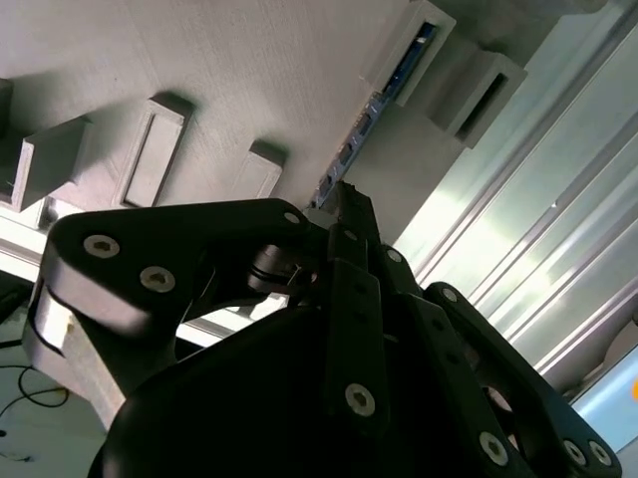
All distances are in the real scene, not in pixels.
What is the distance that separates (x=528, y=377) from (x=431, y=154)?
11.7 centimetres

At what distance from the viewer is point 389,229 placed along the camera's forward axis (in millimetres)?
210

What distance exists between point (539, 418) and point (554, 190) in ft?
0.501

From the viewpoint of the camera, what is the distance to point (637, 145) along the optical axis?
7.71 inches

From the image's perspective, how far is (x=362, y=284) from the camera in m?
0.099

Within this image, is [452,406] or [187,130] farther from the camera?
[187,130]

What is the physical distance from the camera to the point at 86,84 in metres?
0.171

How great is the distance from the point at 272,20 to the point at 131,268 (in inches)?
5.07

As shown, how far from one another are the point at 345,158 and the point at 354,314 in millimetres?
100

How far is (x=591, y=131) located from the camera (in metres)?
0.192

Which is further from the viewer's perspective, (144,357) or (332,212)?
(332,212)

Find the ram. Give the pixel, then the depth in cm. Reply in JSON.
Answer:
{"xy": [394, 84], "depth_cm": 15.1}

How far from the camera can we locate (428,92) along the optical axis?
176mm

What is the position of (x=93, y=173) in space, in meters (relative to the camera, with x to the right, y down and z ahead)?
(-0.110, -0.030, 0.192)

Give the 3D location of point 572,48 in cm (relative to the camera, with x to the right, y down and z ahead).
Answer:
(11.3, -8.4, 17.4)

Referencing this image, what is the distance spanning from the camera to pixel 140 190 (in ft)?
0.612

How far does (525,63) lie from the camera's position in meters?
0.171

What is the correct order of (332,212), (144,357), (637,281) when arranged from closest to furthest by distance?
(144,357), (332,212), (637,281)
